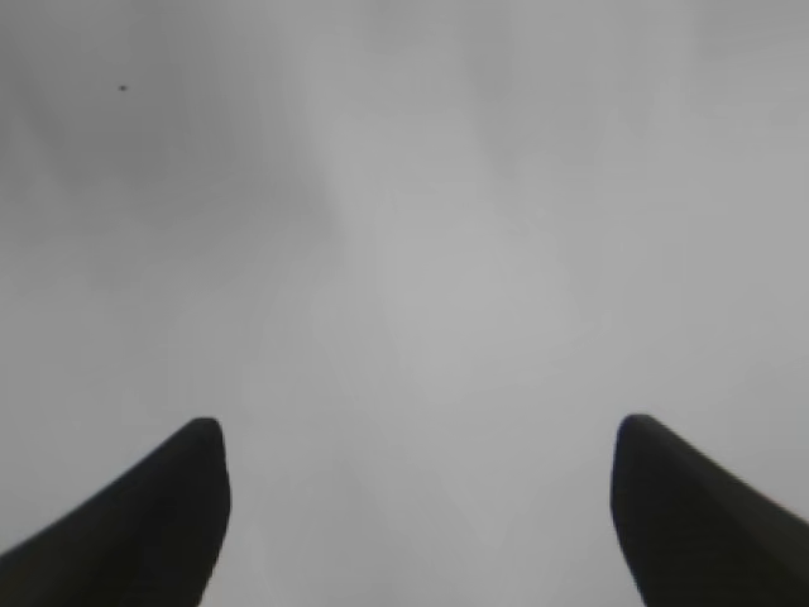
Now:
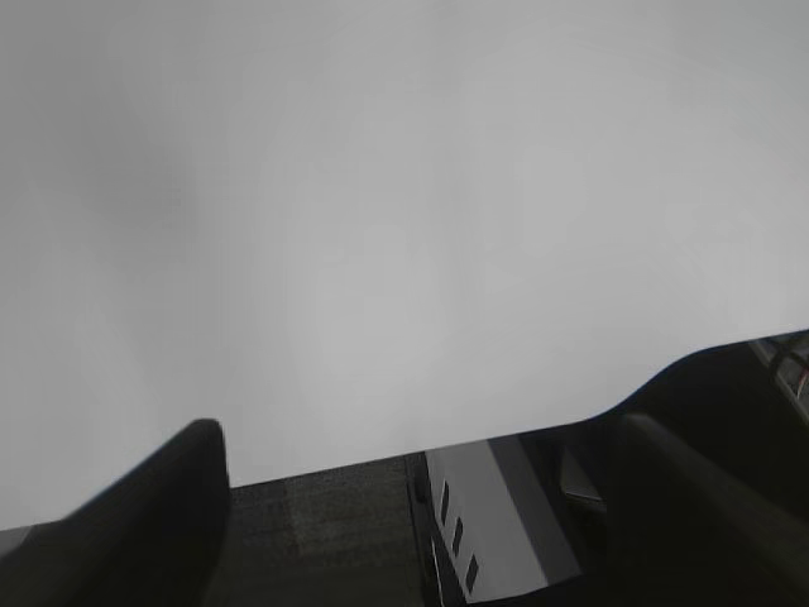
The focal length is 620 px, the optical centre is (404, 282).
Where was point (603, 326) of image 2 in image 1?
out of view
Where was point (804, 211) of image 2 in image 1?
out of view
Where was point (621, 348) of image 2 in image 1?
out of view
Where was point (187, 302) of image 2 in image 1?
out of view
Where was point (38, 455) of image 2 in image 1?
out of view
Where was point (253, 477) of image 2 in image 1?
out of view
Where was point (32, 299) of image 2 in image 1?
out of view
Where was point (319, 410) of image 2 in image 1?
out of view
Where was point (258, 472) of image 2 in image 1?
out of view
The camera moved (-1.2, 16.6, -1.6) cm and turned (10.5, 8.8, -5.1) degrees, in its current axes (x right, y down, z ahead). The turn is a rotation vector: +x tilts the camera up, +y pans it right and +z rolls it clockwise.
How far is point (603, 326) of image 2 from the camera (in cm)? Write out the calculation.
Same point in image 1: out of view, so can't triangulate
Depth by eye ≈ 24.3 cm
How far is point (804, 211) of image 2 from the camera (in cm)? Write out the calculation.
Same point in image 1: out of view, so can't triangulate
Depth by eye ≈ 23.3 cm
